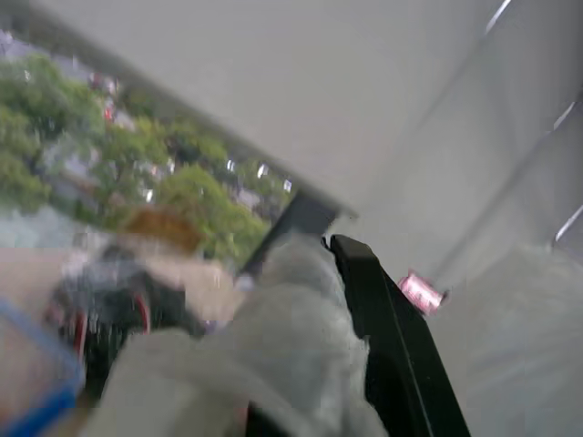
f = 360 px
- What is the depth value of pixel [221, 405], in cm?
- Seen from the camera, pixel [221, 405] lies at a depth of 6.4cm.
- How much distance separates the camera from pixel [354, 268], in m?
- Looking through the camera, pixel [354, 268] is about 0.082m away.
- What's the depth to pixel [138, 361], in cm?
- Measured from the camera, pixel [138, 361] is 7.1cm away.
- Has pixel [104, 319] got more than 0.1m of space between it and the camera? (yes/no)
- yes
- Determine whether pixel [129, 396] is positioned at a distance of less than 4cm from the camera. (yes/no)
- no
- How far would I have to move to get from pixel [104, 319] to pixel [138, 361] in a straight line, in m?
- The distance of pixel [104, 319] from pixel [138, 361] is about 0.303m.
